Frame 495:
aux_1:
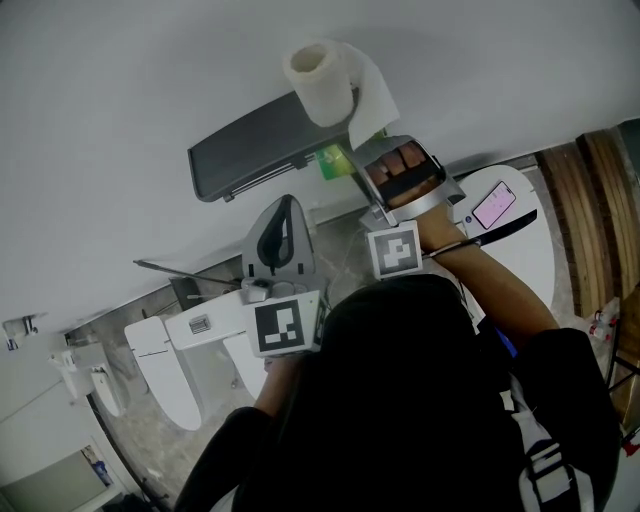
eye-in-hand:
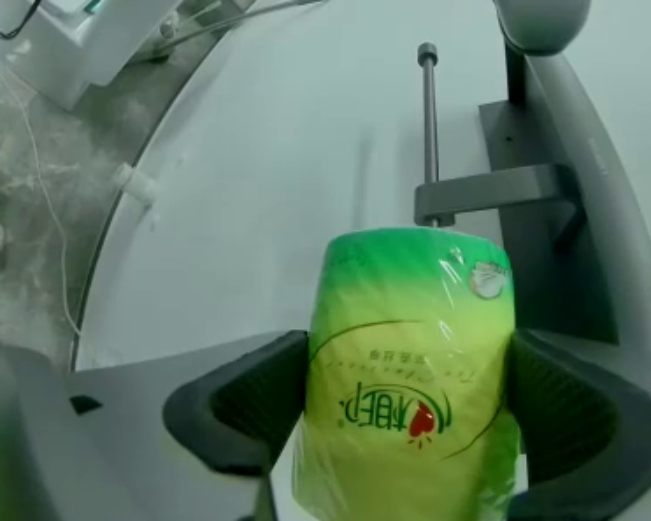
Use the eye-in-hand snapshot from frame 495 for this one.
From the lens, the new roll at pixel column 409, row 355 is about 71 mm away.
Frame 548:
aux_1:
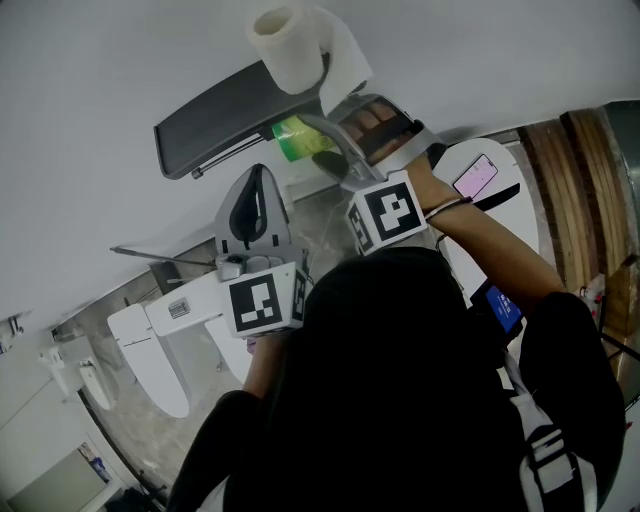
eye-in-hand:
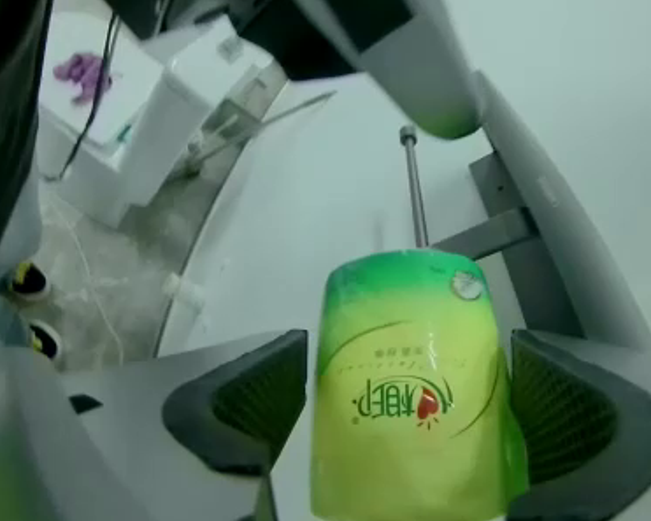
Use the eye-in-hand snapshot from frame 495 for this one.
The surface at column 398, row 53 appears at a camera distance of 289 mm.
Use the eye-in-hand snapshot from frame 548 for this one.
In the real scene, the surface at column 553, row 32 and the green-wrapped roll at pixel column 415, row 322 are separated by 454 mm, point to point.
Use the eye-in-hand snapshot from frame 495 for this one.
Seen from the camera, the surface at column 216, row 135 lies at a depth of 500 mm.
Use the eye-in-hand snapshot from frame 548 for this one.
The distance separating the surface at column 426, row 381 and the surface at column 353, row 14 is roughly 118 mm.
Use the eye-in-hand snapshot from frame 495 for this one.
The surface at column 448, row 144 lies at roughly 208 mm from the camera.
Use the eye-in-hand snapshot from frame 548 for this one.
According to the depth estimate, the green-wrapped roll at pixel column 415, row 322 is 90 mm from the camera.
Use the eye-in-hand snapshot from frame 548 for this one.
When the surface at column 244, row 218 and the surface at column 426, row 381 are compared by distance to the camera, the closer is the surface at column 426, row 381.
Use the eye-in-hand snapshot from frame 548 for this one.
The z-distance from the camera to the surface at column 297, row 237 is 454 mm.
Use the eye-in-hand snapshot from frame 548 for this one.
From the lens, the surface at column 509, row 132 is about 106 mm away.
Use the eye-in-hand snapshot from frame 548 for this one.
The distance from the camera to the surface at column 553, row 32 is 192 mm.
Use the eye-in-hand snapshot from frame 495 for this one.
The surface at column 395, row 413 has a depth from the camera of 71 mm.
